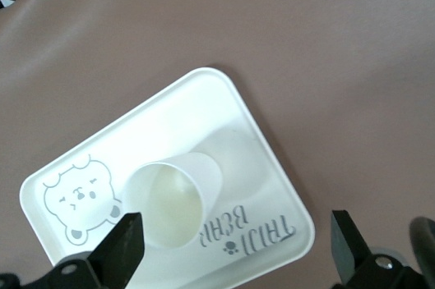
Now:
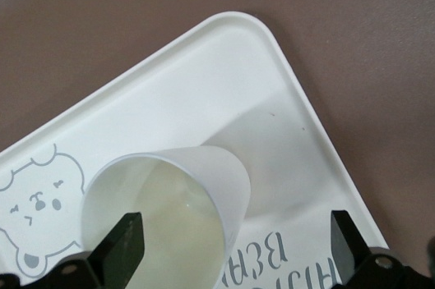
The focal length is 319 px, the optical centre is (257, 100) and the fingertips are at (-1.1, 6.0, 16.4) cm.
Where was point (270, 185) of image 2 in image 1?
[234, 176]
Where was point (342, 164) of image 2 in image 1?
[277, 162]
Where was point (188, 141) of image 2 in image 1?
[181, 150]
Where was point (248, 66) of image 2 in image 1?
[217, 101]
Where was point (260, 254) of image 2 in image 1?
[230, 220]
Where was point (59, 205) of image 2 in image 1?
[94, 195]
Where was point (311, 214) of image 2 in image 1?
[261, 192]
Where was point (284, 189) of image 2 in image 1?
[244, 177]
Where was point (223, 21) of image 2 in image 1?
[198, 74]
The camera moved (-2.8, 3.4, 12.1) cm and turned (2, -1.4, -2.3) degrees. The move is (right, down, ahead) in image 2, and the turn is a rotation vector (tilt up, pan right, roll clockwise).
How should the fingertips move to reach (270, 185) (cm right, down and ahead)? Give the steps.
Match in image 1: (234, 176)
Lens distortion: small
With the camera's turn undone = (234, 176) rotated by (-2, 1.4, 2.3) degrees = (238, 187)
Shift in x = 238 - 270 = -32 px
Pixels from centre = 238 - 257 = -19 px
Depth = (focal length * move right - pixels from centre * move ahead) / shift = (319 * (-2.8) - (-19) * 12.1) / (-32) = (-893.2 - (-229.9)) / (-32) = -663.3 / (-32) = 20.7 cm
Right of the camera = (x - centre x) * depth / focal length = (270 - 257) * 20.7 / 319 = 0.8 cm
Down from the camera = (y - centre y) * depth / focal length = (185 - 100) * 20.7 / 319 = 5.5 cm
From the fingertips = (right, down, depth) - fingertips = (0.8, 5.5, 20.7) - (-1.1, 6.0, 16.4) = (1.9, -0.5, 4.3) cm
Would closing now pinch that exact spot? no
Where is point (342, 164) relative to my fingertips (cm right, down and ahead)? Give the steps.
Match in image 1: (277, 162)
Lens distortion: small
With the camera's turn undone = (277, 162) rotated by (-2, 1.4, 2.3) degrees = (282, 175)
Shift in x = 282 - 342 = -60 px
Pixels from centre = 282 - 257 = 25 px
Depth = (focal length * move right - pixels from centre * move ahead) / shift = (319 * (-2.8) - 25 * 12.1) / (-60) = (-893.2 - 302.5) / (-60) = -1195.7 / (-60) = 19.9 cm
Right of the camera = (x - centre x) * depth / focal length = (342 - 257) * 19.9 / 319 = 5.3 cm
Down from the camera = (y - centre y) * depth / focal length = (164 - 100) * 19.9 / 319 = 4.0 cm
From the fingertips = (right, down, depth) - fingertips = (5.3, 4.0, 19.9) - (-1.1, 6.0, 16.4) = (6.4, -2.0, 3.5) cm
Would closing now pinch that exact spot? no
